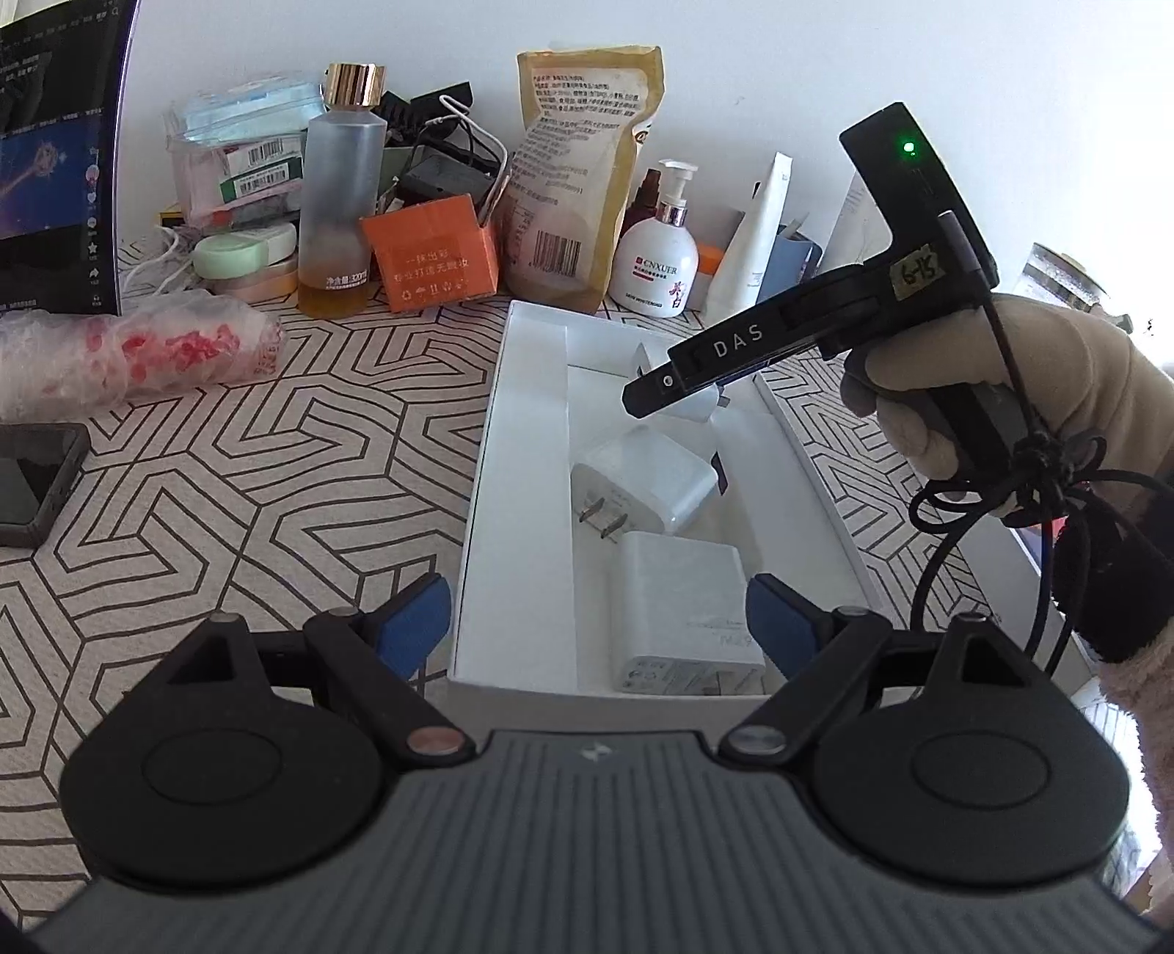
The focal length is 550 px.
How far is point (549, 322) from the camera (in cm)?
34.7
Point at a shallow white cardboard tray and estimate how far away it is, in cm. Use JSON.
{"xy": [532, 627], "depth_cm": 16.5}
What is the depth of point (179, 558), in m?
0.174
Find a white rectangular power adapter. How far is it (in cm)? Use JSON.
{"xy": [637, 481], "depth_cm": 23.6}
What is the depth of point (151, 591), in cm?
15.8
